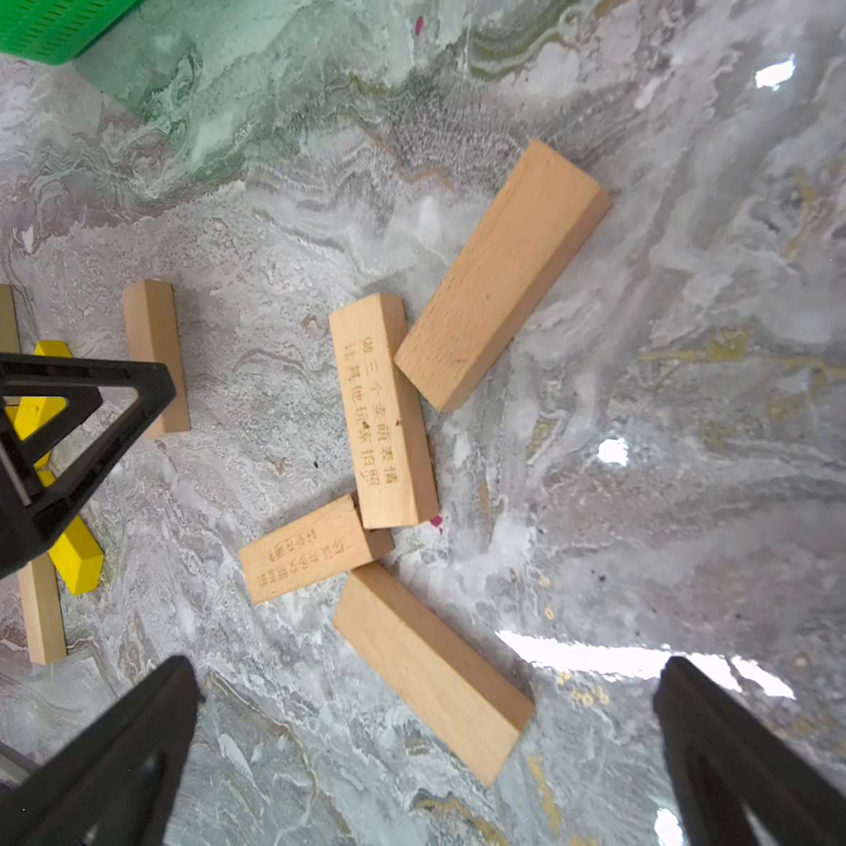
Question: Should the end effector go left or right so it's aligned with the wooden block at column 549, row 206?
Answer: right

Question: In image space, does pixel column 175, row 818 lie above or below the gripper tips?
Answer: below

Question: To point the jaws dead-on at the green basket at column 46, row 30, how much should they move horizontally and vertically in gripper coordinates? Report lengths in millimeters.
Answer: 201mm to the left and 145mm up

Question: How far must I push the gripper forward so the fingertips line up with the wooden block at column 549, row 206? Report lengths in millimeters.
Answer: 76mm

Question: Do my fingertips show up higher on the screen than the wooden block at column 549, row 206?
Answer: no

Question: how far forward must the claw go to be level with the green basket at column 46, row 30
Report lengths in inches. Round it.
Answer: 10in

